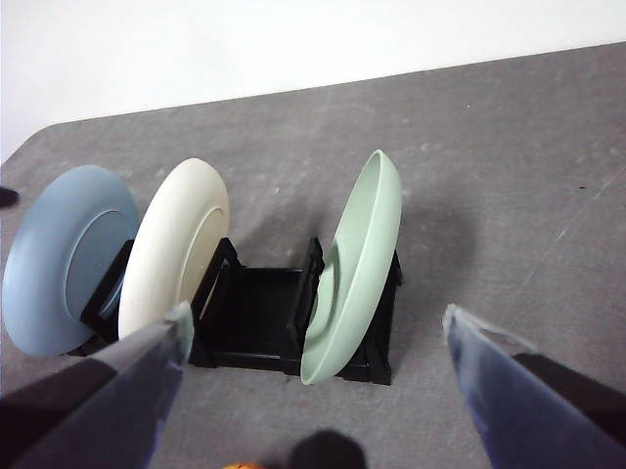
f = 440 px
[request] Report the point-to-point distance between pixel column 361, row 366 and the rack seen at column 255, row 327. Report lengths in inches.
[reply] 5.2 in
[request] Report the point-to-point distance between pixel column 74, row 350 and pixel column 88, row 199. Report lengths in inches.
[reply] 7.1 in
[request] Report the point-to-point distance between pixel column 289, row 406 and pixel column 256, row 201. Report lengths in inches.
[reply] 11.7 in
